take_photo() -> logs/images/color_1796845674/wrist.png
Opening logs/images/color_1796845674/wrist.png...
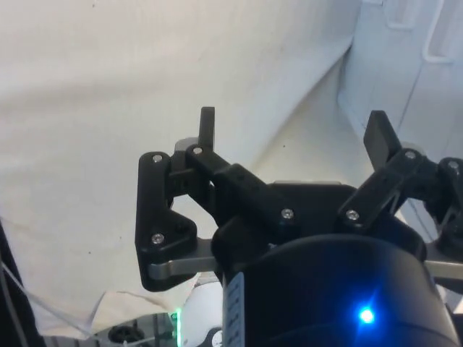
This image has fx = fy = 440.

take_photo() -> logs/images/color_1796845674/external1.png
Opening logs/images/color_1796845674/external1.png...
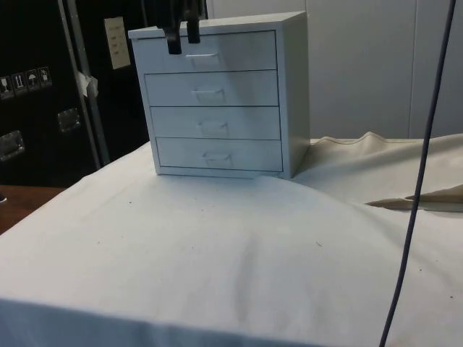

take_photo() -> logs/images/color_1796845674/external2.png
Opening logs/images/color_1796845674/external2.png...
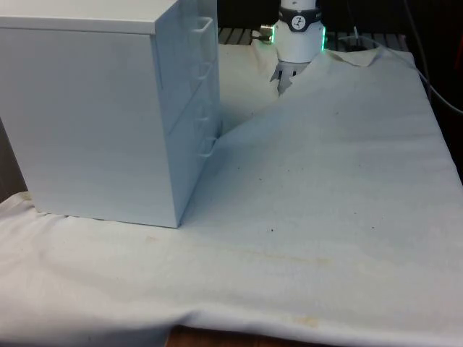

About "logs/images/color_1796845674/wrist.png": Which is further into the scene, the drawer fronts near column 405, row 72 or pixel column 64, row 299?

Pixel column 64, row 299.

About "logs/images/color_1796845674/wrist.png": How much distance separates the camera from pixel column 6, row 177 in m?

0.629 m.

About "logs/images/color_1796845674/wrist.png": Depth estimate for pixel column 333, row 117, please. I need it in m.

0.615 m.

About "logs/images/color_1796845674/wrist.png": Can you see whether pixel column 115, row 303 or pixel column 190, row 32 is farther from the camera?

Pixel column 115, row 303.

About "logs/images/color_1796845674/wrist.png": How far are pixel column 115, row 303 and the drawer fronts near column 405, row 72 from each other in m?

0.641 m.

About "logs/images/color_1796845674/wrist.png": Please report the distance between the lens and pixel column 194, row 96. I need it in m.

0.579 m.

